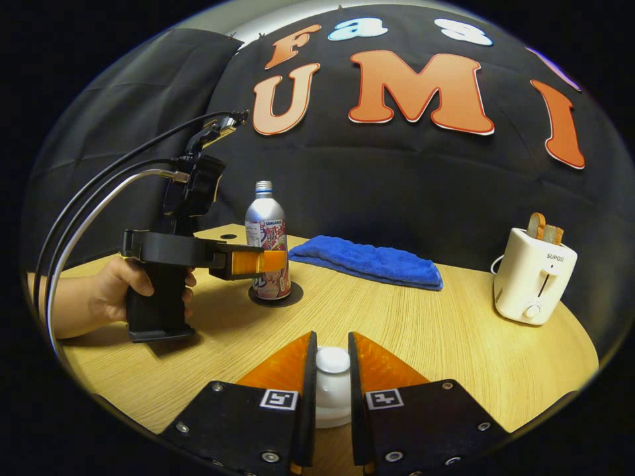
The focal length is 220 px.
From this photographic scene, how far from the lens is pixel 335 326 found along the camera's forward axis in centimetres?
27.5

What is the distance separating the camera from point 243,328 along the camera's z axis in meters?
0.259

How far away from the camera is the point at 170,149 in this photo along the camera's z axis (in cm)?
69.2

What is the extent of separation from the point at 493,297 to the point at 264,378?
0.479 m

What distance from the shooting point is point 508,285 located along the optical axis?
0.248 metres

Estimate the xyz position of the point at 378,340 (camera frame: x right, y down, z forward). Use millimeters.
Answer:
(79, 156, 242)

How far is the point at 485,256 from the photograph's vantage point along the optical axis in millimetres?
422

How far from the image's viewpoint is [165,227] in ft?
2.066

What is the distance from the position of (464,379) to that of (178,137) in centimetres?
121.2

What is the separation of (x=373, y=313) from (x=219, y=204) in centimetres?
83.6

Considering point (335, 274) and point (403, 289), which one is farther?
point (335, 274)

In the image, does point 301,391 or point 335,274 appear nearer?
point 301,391

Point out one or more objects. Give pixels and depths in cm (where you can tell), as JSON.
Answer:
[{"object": "white teacup lid", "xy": [333, 387], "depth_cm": 8.8}, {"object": "wooden table", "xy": [434, 337], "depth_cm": 23.9}, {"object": "blue cloth", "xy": [368, 262], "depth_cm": 45.5}, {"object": "dark round coaster", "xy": [294, 295], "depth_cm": 36.0}, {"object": "white toaster", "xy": [534, 274]}]

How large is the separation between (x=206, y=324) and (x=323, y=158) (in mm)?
549

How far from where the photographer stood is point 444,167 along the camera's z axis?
410 mm

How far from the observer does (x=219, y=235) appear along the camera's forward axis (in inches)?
26.00

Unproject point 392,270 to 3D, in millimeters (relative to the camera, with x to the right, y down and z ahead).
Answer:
(159, 77, 420)

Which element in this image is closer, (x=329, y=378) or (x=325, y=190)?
(x=329, y=378)
